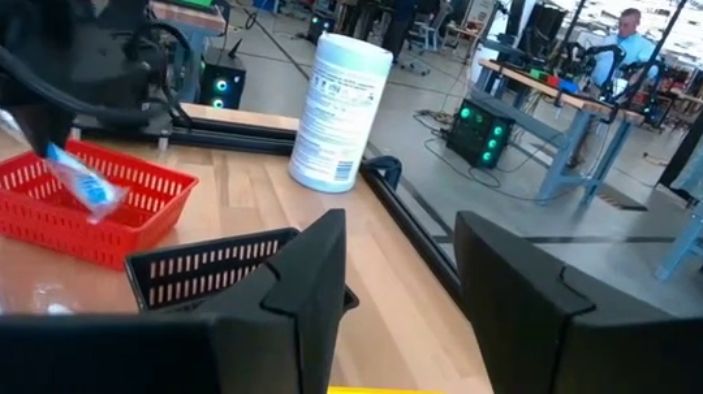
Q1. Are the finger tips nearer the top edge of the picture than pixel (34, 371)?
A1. Yes.

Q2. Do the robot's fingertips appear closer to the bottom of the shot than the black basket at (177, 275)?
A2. No.

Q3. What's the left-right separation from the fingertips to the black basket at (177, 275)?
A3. 17 centimetres left to line up with the black basket.

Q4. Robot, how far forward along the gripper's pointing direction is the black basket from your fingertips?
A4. About 20 centimetres, forward only.

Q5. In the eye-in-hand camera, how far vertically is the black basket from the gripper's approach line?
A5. That's 16 centimetres down, gripper frame.

